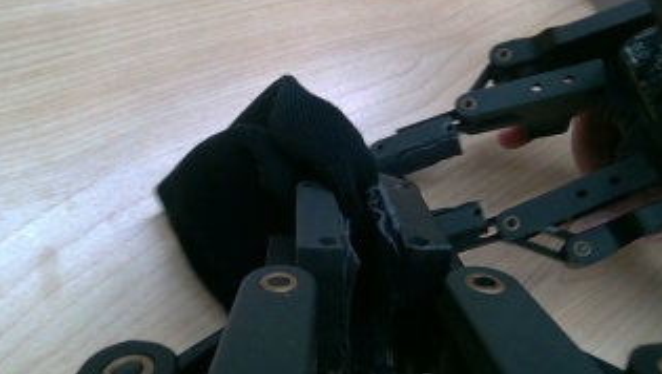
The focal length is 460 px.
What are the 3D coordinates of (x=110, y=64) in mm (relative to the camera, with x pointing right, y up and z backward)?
(-84, 47, -171)

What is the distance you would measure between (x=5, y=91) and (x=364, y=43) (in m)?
0.15

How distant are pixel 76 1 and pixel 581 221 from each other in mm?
204

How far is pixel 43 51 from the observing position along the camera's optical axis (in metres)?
0.16

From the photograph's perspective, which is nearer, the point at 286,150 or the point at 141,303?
the point at 286,150

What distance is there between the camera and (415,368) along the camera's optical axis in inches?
3.28

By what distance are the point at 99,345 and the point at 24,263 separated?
3.6cm

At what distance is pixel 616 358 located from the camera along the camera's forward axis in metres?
0.23

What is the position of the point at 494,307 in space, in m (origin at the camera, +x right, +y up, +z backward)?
(0.024, -0.018, -0.067)

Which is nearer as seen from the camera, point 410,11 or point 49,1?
point 49,1

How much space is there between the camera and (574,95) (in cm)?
17.1

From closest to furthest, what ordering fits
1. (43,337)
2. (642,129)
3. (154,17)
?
1. (43,337)
2. (642,129)
3. (154,17)

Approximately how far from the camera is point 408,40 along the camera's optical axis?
23.7 centimetres

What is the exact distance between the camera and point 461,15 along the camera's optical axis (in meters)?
0.26

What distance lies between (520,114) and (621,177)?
0.04 m

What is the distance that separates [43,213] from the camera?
146mm

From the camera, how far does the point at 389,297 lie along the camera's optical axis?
8.1 centimetres

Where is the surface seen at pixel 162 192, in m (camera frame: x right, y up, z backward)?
(-0.061, -0.002, -0.161)

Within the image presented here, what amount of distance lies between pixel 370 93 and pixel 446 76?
4.9 centimetres

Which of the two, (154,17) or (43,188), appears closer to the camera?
(43,188)

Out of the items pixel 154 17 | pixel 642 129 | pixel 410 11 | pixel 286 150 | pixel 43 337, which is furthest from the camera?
pixel 410 11

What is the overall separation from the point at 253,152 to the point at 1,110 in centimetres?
11.0

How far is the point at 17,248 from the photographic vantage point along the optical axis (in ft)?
0.46
